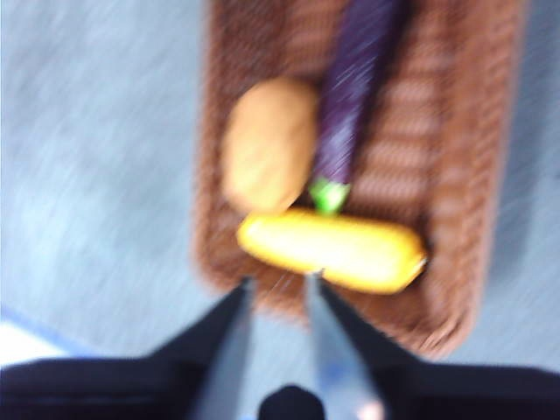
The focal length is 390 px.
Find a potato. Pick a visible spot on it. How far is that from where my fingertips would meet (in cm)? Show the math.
Where the fingertips would meet: at (286, 284), depth ≈ 13.4 cm
Potato: at (267, 145), depth ≈ 25.5 cm
Ahead = object depth − fingertip depth = 25.5 − 13.4 = 12.1 cm
Right of the fingertips ≈ -1.3 cm
Down from the fingertips ≈ -6.7 cm
Distance = √(ahead² + right² + down²) = √(12.1² + (-1.3)² + (-6.7)²) = 13.9 cm
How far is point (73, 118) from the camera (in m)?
0.444
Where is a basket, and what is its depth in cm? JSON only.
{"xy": [477, 175], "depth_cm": 20.7}
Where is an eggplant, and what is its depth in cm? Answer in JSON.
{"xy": [351, 97], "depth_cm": 25.9}
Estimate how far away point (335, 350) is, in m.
0.100
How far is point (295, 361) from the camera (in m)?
0.332
